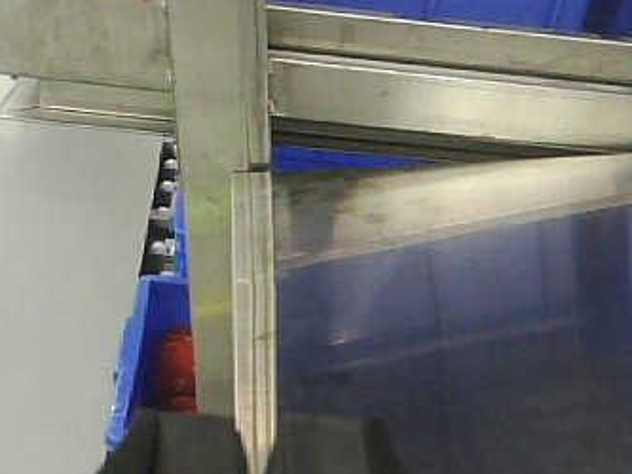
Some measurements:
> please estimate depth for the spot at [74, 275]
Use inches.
~78in
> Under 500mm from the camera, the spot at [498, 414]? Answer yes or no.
yes
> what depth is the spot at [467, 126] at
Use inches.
~26in
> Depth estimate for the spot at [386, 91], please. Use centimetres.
~65cm
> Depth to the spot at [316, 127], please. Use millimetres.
~663mm
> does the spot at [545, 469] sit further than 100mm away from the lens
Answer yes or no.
yes
